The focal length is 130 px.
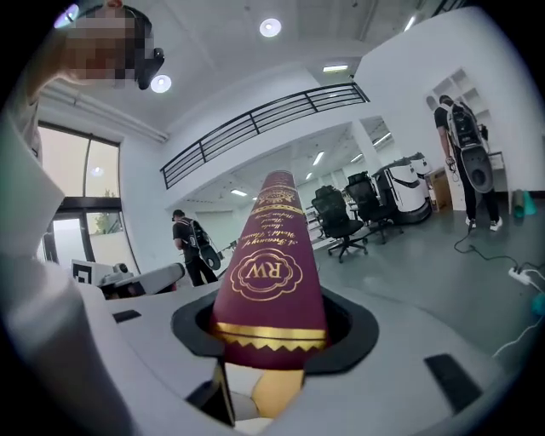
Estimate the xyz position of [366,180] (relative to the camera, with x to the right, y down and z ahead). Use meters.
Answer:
(1.694, -0.658, 2.026)

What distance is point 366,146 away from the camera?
7.564ft

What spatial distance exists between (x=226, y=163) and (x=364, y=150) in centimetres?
316.6

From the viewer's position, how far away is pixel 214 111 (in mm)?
2811

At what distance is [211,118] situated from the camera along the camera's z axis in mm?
2834

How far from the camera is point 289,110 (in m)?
2.613

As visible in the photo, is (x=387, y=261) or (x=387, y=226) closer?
(x=387, y=261)

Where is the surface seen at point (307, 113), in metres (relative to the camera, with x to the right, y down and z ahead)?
(0.802, -2.485, 2.581)

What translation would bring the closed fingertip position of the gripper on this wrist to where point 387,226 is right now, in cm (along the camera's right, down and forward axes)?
(204.1, 15.2, 177.4)

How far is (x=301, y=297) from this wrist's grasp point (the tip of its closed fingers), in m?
0.047

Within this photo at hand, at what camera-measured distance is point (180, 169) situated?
117.86 inches

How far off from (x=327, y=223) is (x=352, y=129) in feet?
7.878

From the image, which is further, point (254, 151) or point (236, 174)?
point (236, 174)

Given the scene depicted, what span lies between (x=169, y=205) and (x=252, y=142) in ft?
9.149

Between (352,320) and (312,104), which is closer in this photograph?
(352,320)

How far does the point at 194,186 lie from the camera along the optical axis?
2845 mm

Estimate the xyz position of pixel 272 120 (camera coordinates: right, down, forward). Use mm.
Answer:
(-47, -2303, 2677)

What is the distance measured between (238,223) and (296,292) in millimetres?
7469

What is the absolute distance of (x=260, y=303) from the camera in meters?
0.065

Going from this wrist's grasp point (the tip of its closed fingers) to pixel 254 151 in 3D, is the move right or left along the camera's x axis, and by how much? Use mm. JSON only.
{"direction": "left", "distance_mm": 446}

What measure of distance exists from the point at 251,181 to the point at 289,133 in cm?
256.2

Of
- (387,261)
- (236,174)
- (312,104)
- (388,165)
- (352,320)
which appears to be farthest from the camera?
(236,174)

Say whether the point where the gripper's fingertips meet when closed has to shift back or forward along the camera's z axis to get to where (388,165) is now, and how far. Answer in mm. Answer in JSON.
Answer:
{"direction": "forward", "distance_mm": 1528}

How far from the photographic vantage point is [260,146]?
101.94 inches

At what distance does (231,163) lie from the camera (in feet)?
8.838

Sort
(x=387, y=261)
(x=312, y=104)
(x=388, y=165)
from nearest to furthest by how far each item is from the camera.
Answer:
1. (x=387, y=261)
2. (x=388, y=165)
3. (x=312, y=104)

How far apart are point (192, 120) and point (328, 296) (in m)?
4.736
